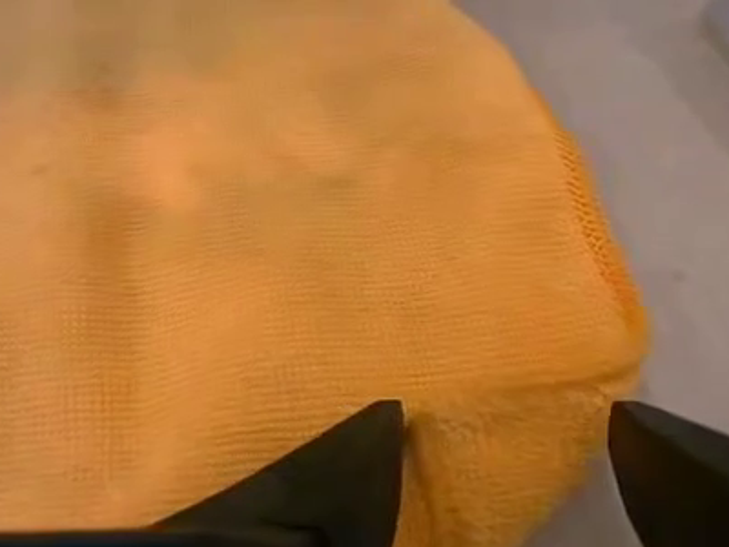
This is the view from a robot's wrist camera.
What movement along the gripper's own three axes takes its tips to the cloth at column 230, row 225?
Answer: You'd move 5.9cm left, 2.9cm up and 4.3cm forward.
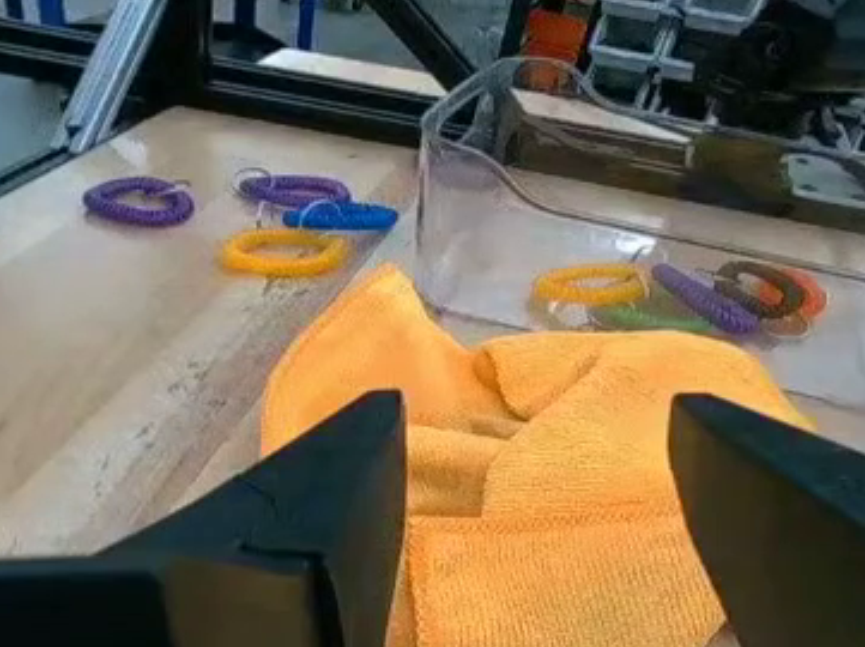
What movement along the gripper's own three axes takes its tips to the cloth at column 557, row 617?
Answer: You'd move 2.2cm right, 11.5cm down and 8.7cm forward.
